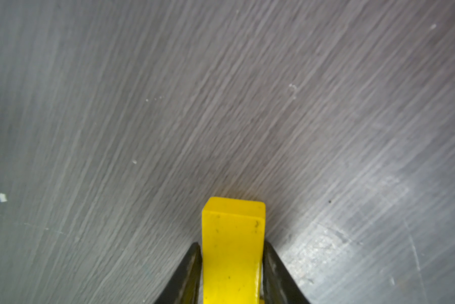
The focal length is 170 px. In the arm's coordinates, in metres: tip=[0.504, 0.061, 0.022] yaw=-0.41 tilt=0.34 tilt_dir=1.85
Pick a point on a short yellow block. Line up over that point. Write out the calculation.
Short yellow block: pixel (233, 219)
Going straight down, the gripper lands at: (236, 250)
Gap right in the picture ≈ 0.000 m
Gap up in the picture ≈ 0.024 m
Picture right, in the arm's axes = (cos(yaw), sin(yaw)) = (cos(-0.41), sin(-0.41)) = (0.917, -0.399)
Picture up, in the arm's axes = (-sin(yaw), cos(yaw)) = (0.399, 0.917)
Move = gap right × picture right + gap up × picture up = 0.000 × (0.917, -0.399) + 0.024 × (0.399, 0.917) = (0.010, 0.022) m
Goal = tip + move = (0.504, 0.061) + (0.010, 0.022) = (0.514, 0.083) m
Distance to move = √(0.010² + 0.022²) = 0.024 m
Lined up already (within 0.02 m)? 0.024 ≥ 0.02, so no
